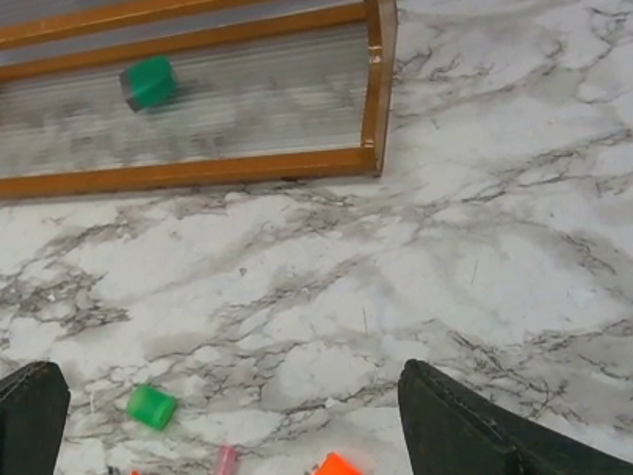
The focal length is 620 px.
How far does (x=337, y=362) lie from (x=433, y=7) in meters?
0.354

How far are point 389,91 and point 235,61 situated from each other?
178 mm

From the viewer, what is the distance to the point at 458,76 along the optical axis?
54.6 centimetres

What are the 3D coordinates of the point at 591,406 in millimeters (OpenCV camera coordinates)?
(166, 103, 380)

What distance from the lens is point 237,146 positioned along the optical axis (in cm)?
57.1

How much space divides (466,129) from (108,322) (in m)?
0.333

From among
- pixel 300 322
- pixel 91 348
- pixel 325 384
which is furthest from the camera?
pixel 91 348

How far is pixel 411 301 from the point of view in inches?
17.53

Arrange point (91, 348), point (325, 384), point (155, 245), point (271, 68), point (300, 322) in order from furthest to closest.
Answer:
point (271, 68) → point (155, 245) → point (91, 348) → point (300, 322) → point (325, 384)

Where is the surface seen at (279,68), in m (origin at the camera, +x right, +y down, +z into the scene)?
(-0.037, -0.162, 0.609)

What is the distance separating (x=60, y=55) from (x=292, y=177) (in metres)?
0.365

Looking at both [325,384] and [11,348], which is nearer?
[325,384]

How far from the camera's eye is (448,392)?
0.118 meters

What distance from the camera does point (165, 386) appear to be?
18.01 inches

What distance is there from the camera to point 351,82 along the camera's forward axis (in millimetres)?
573

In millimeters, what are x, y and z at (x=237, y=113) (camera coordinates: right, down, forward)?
(-76, -117, 593)

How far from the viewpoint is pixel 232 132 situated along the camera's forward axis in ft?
1.908

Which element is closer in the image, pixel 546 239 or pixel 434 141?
pixel 546 239

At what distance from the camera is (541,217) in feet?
1.496

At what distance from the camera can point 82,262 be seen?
546 millimetres

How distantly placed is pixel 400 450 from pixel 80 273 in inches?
12.76

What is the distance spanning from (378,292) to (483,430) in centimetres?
35.9

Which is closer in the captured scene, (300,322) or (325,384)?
(325,384)
